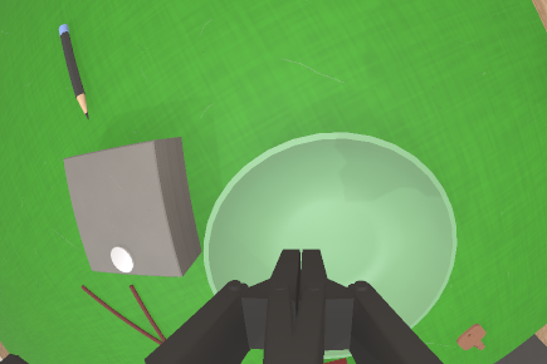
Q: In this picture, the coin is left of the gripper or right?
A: left
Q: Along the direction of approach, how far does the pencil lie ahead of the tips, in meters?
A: 0.036
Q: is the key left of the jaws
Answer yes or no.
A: no
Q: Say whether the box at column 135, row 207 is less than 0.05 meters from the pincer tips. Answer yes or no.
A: no
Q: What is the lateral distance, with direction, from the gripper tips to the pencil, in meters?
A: left: 0.176
